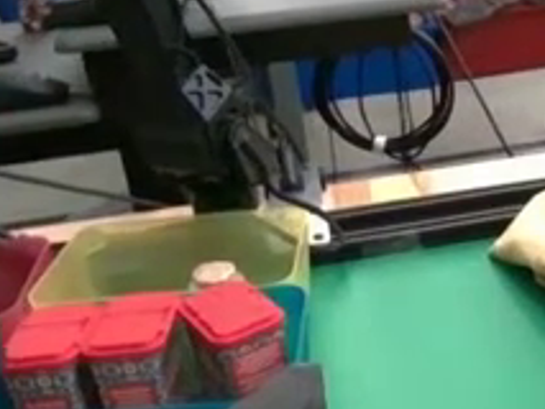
**Is the distance from the camera to the point at x=101, y=356 smaller than the distance from the camera to the point at x=533, y=328?**
yes

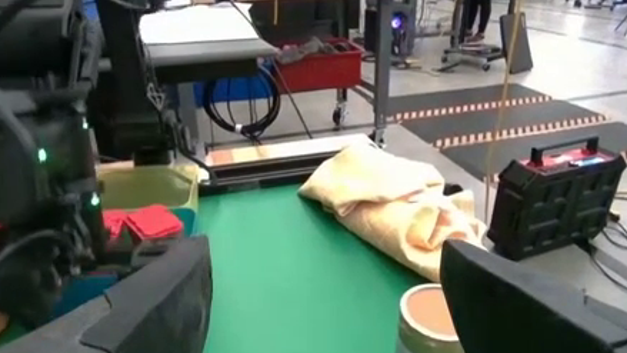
**Is the distance from the camera to the point at x=489, y=26 smaller than the distance from the camera to the point at x=333, y=333?**
no

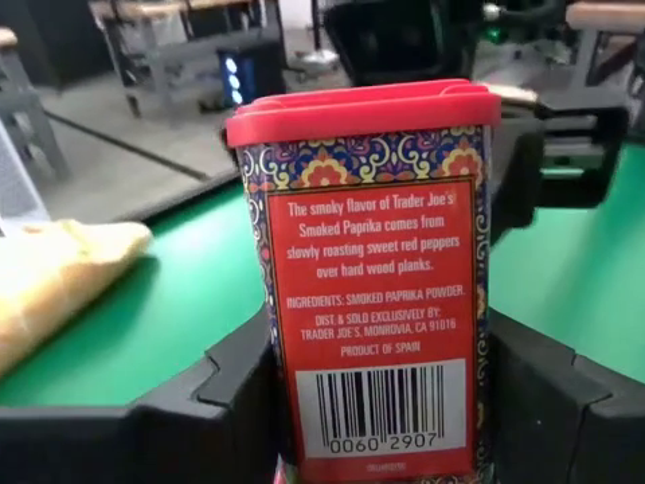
**Is the distance from the camera to the point at x=540, y=221 smaller than the distance from the camera to the point at x=638, y=113?**
yes

